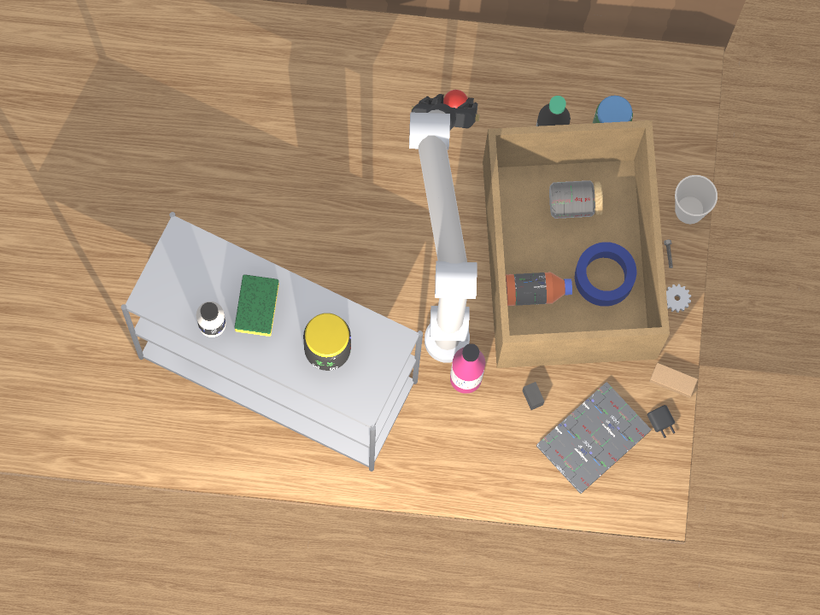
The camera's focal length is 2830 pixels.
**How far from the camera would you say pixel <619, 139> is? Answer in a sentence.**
I'd estimate 5.23 metres.

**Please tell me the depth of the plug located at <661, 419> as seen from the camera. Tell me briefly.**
5.24 metres from the camera.

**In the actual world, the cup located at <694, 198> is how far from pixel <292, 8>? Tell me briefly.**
About 0.85 metres.

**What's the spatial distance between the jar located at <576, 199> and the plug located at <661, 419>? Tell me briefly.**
0.44 metres or so.

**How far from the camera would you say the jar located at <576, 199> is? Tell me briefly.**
Roughly 5.28 metres.

